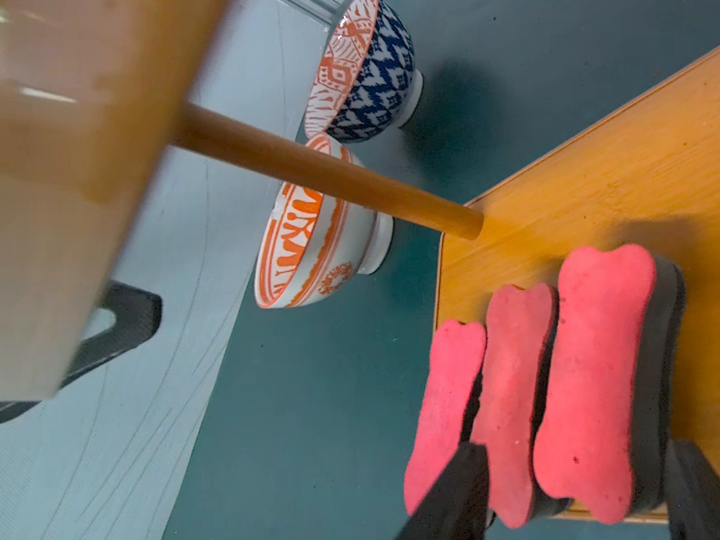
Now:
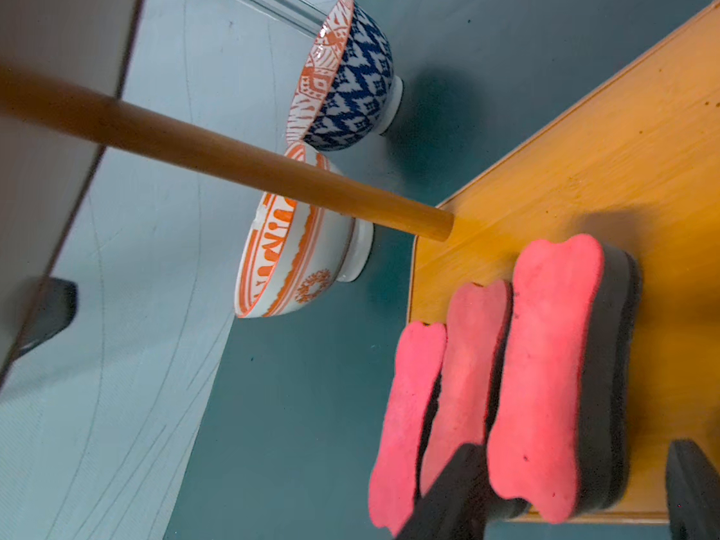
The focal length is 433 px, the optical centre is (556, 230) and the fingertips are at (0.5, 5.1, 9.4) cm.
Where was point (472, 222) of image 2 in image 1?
[503, 223]
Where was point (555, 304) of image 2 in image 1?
[604, 311]
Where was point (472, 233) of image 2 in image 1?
[504, 233]
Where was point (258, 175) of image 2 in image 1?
[289, 169]
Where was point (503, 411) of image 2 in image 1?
[551, 414]
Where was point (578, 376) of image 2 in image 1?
[631, 383]
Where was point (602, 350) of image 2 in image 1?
[651, 358]
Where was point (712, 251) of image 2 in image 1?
out of view
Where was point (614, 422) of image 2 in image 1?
[662, 427]
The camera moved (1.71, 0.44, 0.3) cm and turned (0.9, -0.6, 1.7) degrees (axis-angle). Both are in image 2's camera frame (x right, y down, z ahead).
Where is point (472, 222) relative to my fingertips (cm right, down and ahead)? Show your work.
Same point in image 1: (503, 223)
Lens distortion: small
Without the rotation = (503, 223) rotated by (-0.9, 0.6, -1.7) degrees = (508, 231)
Disparity in x = 508 - 472 = 36 px
Pixels from centre = 508 - 556 = -48 px
Depth = (focal length × move right - pixels from centre × move ahead) / disparity = (433 × 1.71 - (-48) × 0.3) / 36 = (740.43 - (-14.4)) / 36 = 754.83 / 36 = 21.0 cm
Right of the camera = (x - centre x) × depth / focal length = (472 - 556) × 21.0 / 433 = -4.1 cm
Down from the camera = (y - centre y) × depth / focal length = (222 - 230) × 21.0 / 433 = -0.4 cm
Offset = (right, down, depth) - fingertips = (-4.1, -0.4, 21.0) - (0.5, 5.1, 9.4) = (-4.6, -5.5, 11.6) cm
Would the fingertips close on that exact spot? no
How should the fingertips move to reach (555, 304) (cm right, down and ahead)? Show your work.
Same point in image 1: (604, 311)
Lens distortion: small
Without the rotation = (604, 311) rotated by (-0.9, 0.6, -1.7) degrees = (611, 317)
Disparity in x = 611 - 555 = 56 px
Pixels from centre = 611 - 556 = 55 px
Depth = (focal length × move right - pixels from centre × move ahead) / disparity = (433 × 1.71 - 55 × 0.3) / 56 = (740.43 - 16.5) / 56 = 723.93 / 56 = 12.9 cm
Right of the camera = (x - centre x) × depth / focal length = (555 - 556) × 12.9 / 433 = 0.0 cm
Down from the camera = (y - centre y) × depth / focal length = (304 - 230) × 12.9 / 433 = 2.2 cm
Offset = (right, down, depth) - fingertips = (0.0, 2.2, 12.9) - (0.5, 5.1, 9.4) = (-0.5, -2.9, 3.5) cm
Would the fingertips close on that exact spot? no
